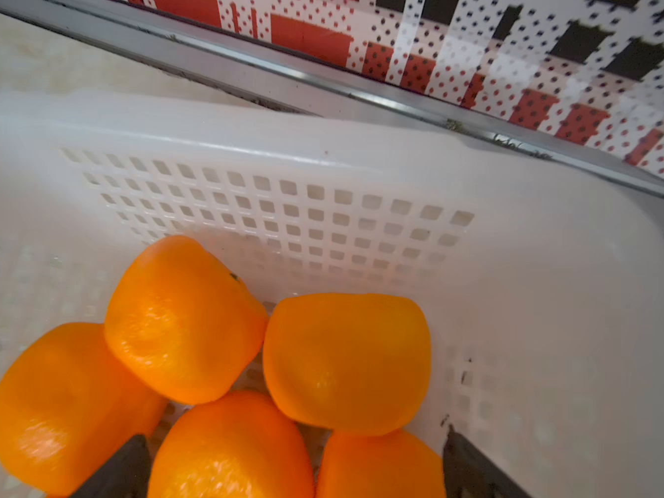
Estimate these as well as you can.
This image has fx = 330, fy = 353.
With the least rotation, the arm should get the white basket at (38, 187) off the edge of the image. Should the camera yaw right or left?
Right.

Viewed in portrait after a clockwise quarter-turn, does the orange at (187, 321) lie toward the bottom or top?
Top.

